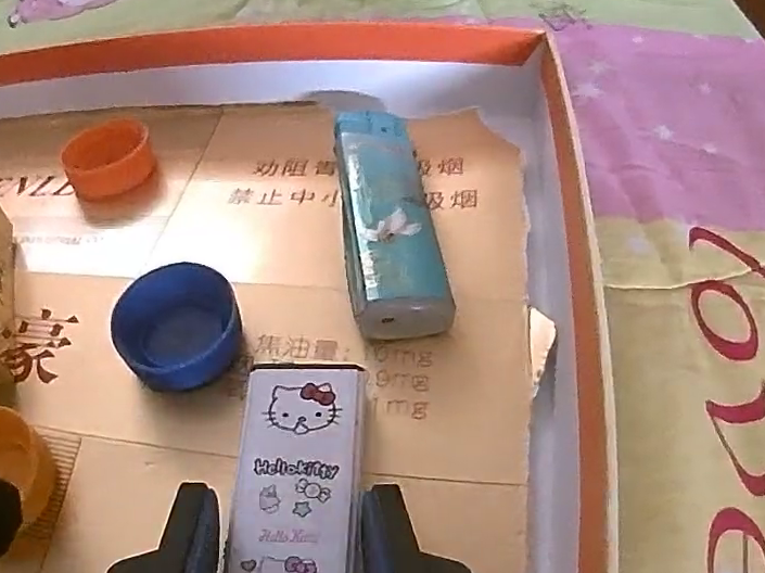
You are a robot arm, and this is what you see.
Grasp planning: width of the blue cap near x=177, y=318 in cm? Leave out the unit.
3.0
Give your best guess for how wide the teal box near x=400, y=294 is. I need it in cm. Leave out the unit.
2.2
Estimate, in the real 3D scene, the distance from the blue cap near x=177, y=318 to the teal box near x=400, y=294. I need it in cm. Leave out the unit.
5.3
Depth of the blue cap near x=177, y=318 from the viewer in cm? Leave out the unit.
15.9
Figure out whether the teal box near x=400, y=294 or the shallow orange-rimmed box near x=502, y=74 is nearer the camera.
teal box
